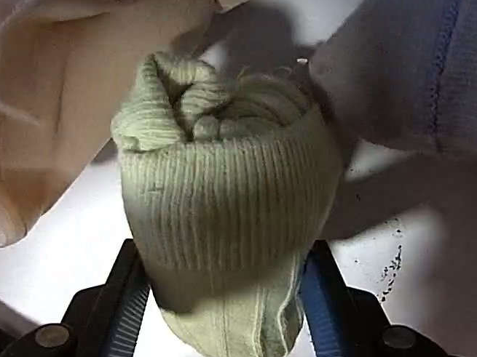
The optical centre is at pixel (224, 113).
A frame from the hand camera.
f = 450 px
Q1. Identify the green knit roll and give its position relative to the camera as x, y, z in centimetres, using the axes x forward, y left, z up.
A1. (9.1, -0.1, -0.7)

